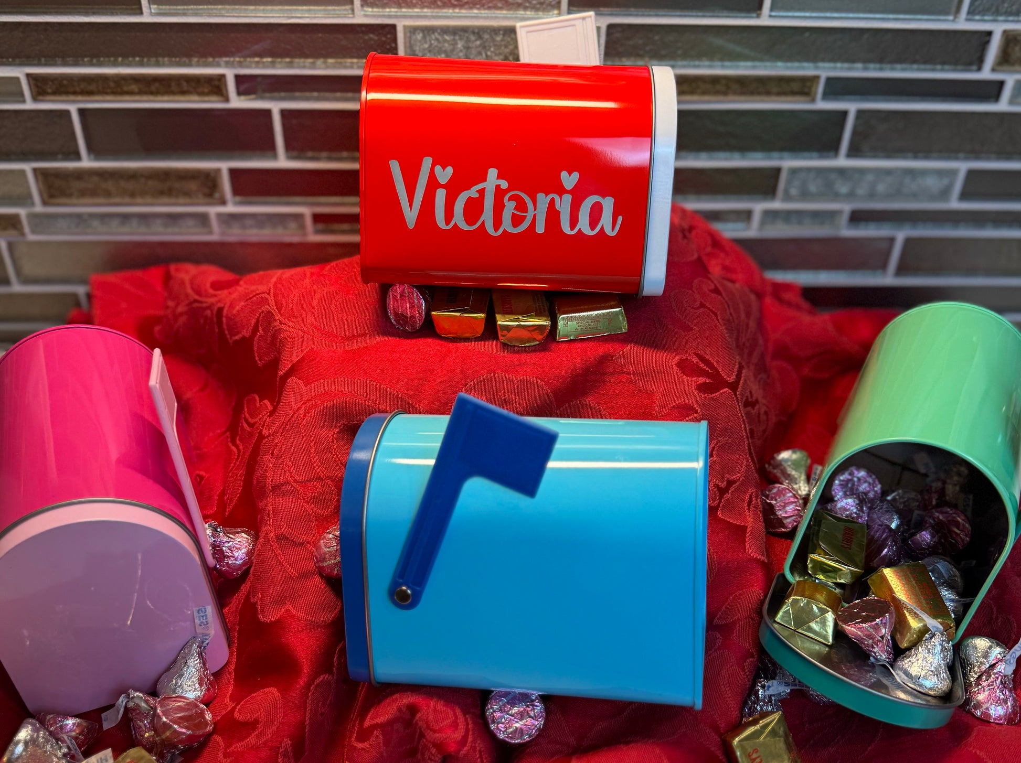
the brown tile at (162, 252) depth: 66.3 centimetres.
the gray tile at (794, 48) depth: 62.1 centimetres.
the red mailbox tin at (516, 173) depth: 50.7 centimetres.
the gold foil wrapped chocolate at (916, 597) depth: 49.5 centimetres.
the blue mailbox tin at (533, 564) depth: 45.7 centimetres.
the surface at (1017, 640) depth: 51.3 centimetres.
